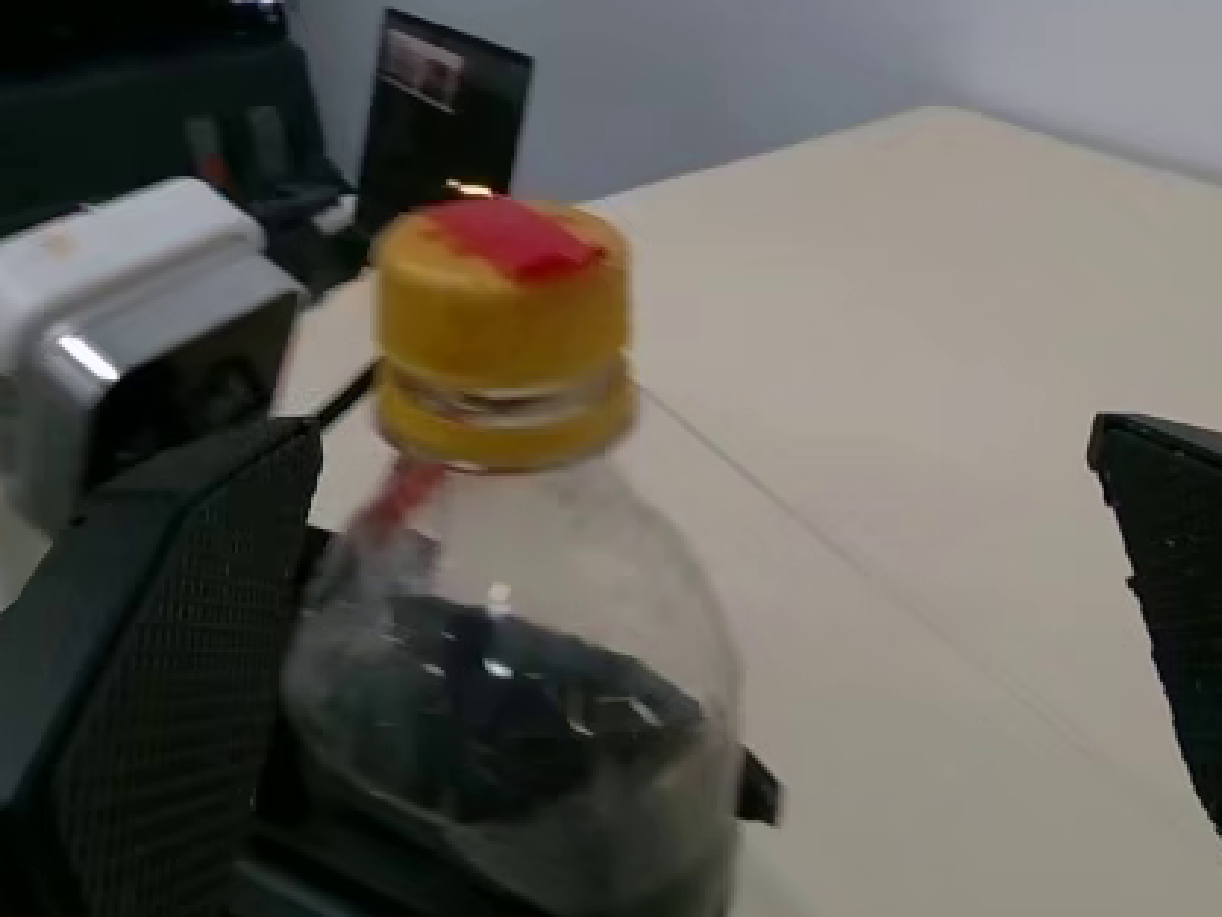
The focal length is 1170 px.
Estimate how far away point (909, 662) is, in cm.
36.3
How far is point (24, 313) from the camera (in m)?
0.156
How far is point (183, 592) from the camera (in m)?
0.072
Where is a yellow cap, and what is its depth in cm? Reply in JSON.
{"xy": [503, 298], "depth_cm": 12.7}
